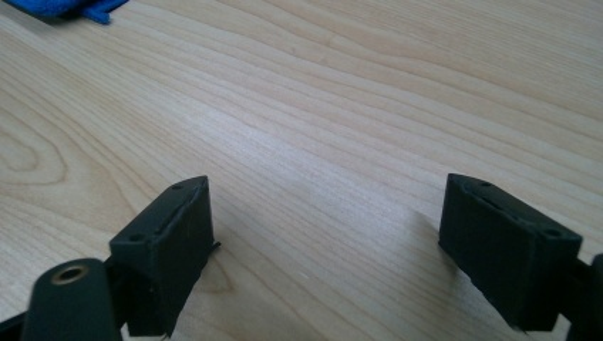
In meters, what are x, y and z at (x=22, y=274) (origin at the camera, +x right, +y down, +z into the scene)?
(-0.088, 0.033, 0.097)

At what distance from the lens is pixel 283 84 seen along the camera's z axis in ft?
0.450

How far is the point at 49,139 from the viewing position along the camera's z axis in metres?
0.122

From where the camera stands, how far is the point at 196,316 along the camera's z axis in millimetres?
91

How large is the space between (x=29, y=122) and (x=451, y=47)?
192mm

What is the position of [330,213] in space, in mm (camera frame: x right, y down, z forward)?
(11, 15, 107)

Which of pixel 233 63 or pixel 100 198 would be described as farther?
pixel 233 63

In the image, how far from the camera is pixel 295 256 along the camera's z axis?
3.94 inches

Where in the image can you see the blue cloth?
(67, 7)

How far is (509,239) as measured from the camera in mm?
66

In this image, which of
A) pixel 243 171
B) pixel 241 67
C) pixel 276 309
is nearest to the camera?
pixel 276 309

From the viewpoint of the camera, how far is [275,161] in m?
0.118

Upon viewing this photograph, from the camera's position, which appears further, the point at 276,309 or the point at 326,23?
the point at 326,23

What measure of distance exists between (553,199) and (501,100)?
48 millimetres

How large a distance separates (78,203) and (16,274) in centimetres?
2.7

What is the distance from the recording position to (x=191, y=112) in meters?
0.129

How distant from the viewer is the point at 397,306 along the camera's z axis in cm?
9.3

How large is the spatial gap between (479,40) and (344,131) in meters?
0.091
